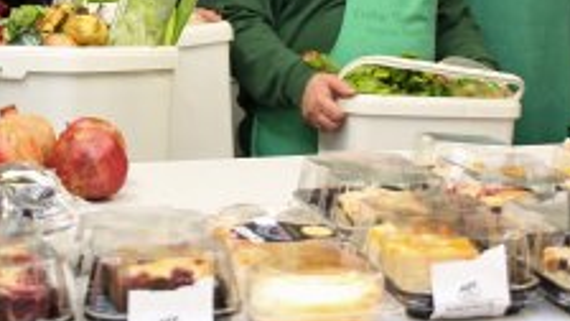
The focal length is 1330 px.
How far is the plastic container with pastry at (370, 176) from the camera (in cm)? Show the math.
Edge pixels: (296, 185), (430, 184)
True size ≈ 17.3 cm
Size in the image = √((430 - 296)² + (185 - 184)²) = 134 px
Depth = focal length · true size / size in the image = 1330 · 17.3 / 134 = 171.7 cm
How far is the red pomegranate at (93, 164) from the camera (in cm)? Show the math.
Edge pixels: (88, 116), (88, 201)
True size ≈ 11.4 cm
Size in the image = 201 - 116 = 85 px
Depth = focal length · true size / size in the image = 1330 · 11.4 / 85 = 178.4 cm
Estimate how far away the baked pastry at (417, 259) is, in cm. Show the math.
Edge pixels: (366, 241), (479, 253)
True size ≈ 12.1 cm
Size in the image = √((479 - 366)² + (253 - 241)²) = 114 px
Depth = focal length · true size / size in the image = 1330 · 12.1 / 114 = 141.2 cm
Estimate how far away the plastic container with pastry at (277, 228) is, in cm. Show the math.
Edge pixels: (236, 283), (336, 229)
True size ≈ 13.1 cm
Size in the image = √((336 - 236)² + (283 - 229)²) = 114 px
Depth = focal length · true size / size in the image = 1330 · 13.1 / 114 = 152.8 cm
